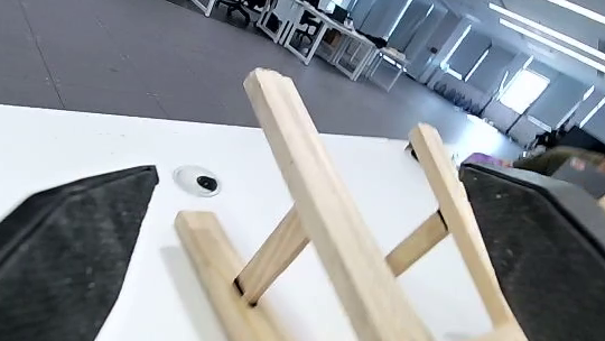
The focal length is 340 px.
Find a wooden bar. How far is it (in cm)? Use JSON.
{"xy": [288, 239], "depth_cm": 23.6}
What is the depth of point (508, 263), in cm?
7.3
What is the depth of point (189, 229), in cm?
29.8
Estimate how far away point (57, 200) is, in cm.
6.3
